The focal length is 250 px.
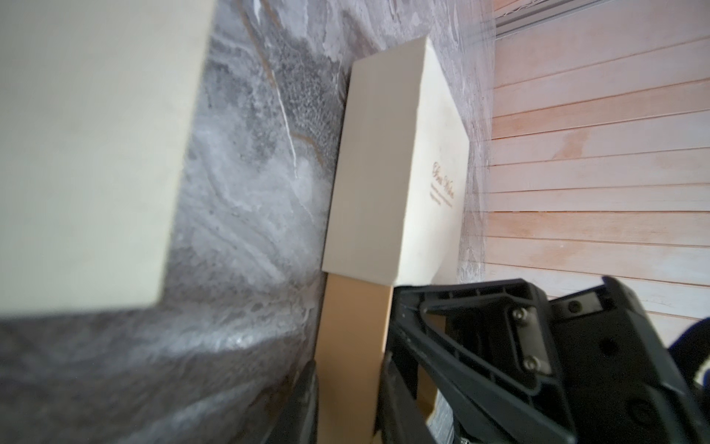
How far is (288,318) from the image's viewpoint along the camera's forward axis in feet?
0.30

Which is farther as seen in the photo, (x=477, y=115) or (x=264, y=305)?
(x=477, y=115)

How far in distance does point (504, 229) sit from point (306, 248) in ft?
2.38

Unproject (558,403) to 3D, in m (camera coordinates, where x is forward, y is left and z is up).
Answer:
(0.100, -0.085, -0.067)

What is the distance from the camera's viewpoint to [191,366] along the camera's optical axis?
0.215 feet

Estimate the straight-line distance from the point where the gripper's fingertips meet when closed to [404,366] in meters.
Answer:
0.04

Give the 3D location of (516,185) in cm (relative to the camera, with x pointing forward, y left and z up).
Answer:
(65.2, -44.2, 10.2)

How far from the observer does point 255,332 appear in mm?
81

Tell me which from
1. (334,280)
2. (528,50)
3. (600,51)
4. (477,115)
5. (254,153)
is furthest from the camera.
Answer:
(528,50)

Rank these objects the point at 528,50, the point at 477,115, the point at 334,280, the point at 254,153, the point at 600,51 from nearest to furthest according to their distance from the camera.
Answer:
the point at 254,153
the point at 334,280
the point at 477,115
the point at 600,51
the point at 528,50

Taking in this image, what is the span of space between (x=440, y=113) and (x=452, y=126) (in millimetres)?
18

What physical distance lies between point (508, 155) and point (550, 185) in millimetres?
120

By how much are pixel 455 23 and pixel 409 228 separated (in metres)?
0.29

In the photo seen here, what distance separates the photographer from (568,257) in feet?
1.99

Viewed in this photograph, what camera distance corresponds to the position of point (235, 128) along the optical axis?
7.3 centimetres

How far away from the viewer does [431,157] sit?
4.15 inches

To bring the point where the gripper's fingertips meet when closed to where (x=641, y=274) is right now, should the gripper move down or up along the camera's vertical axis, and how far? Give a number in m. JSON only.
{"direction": "down", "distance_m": 0.045}

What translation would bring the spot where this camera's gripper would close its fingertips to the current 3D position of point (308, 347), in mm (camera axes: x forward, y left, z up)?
(7, 16, 4)

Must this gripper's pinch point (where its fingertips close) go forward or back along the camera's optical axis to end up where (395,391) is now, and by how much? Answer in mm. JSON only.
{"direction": "back", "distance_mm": 20}

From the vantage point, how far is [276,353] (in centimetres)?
8.9

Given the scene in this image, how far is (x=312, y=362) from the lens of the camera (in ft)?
0.30

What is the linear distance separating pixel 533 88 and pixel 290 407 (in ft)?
2.67

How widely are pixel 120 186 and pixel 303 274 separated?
0.198 ft

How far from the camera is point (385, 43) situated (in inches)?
5.74

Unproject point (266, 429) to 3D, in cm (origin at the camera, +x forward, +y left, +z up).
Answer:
(8.6, 2.8, -6.6)

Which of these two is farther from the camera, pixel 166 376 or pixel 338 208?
pixel 338 208

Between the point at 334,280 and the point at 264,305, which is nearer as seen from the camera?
the point at 264,305
